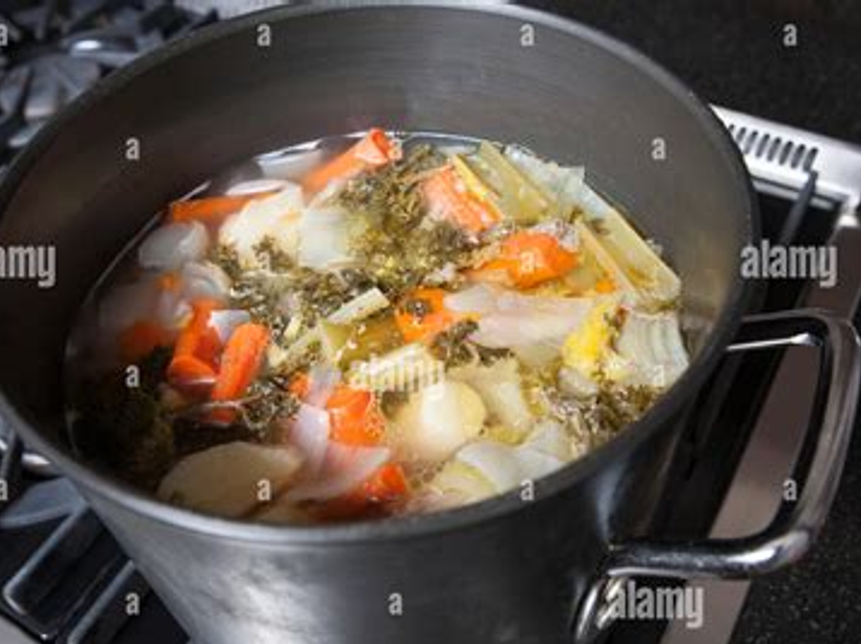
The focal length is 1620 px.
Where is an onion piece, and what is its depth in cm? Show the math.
Location: (520, 318)
Edges: (446, 306), (578, 323)
Apparent size = √((578 − 446)² + (323 − 306)²) = 133 px
Physical size ≈ 5.3 cm
Depth = focal length × physical size ÷ apparent size = 1620 × 5.3 ÷ 133 = 64.6 cm
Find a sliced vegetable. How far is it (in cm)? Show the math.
Location: (604, 227)
Edges: (513, 147), (677, 296)
Apparent size = √((677 − 513)² + (296 − 147)²) = 222 px
Physical size ≈ 9.1 cm
Depth = focal length × physical size ÷ apparent size = 1620 × 9.1 ÷ 222 = 66.4 cm
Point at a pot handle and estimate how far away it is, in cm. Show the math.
Location: (804, 474)
Edges: (708, 575), (852, 328)
Apparent size = √((852 − 708)² + (575 − 328)²) = 286 px
Physical size ≈ 9.4 cm
Depth = focal length × physical size ÷ apparent size = 1620 × 9.4 ÷ 286 = 53.2 cm
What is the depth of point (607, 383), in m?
0.615
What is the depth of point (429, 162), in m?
0.716
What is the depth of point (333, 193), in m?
0.708
